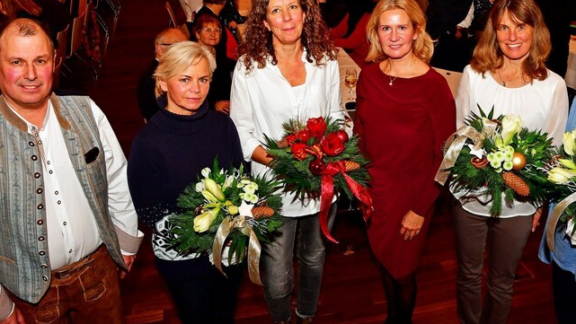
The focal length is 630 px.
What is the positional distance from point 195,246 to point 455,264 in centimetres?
226

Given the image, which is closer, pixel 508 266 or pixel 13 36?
pixel 13 36

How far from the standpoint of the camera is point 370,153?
9.86 ft

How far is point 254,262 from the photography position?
2564 millimetres

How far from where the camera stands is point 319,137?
8.66 ft

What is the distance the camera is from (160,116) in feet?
8.68

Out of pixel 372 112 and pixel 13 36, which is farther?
pixel 372 112

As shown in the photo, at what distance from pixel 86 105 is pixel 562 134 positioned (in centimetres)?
204

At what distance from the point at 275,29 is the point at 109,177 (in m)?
1.00

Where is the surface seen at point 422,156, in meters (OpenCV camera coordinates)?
(0.63, -0.03, 2.92)

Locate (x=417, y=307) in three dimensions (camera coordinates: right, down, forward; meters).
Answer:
(0.79, 0.89, 3.80)

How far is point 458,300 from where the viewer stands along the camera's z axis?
3.21m

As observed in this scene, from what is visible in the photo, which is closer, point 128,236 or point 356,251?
point 128,236

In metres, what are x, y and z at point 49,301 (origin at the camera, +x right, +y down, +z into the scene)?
(-0.96, 0.56, 2.58)

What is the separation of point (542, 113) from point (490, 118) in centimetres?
28

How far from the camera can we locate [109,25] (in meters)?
10.6

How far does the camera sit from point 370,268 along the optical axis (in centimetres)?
420

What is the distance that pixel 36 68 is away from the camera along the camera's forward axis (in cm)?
234

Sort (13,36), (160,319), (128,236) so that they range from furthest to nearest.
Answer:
(160,319), (128,236), (13,36)

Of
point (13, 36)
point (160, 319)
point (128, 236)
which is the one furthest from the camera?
point (160, 319)

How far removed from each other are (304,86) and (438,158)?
720 mm

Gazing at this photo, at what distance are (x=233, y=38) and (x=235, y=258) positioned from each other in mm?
3012

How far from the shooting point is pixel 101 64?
8.84 metres
